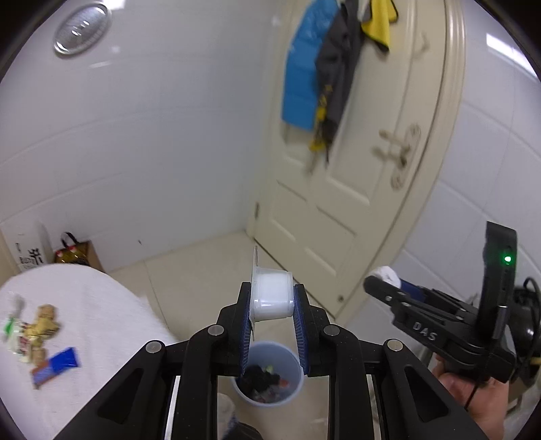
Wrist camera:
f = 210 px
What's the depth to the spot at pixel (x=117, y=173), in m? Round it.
0.76 m.
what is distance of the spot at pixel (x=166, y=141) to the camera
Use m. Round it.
I'd say 0.84 m.
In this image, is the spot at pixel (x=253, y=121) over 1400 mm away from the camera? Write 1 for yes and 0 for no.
0
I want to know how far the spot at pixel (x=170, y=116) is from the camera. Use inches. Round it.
That's 31 in.
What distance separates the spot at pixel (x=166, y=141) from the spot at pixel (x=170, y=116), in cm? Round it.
Around 12 cm, point to point.
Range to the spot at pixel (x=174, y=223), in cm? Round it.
Approximately 111 cm.
